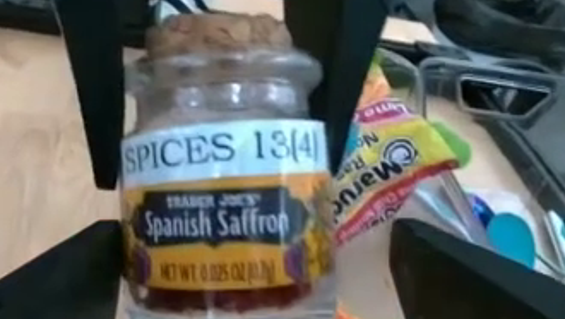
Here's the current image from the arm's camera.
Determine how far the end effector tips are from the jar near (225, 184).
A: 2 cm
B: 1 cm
A: 2 cm

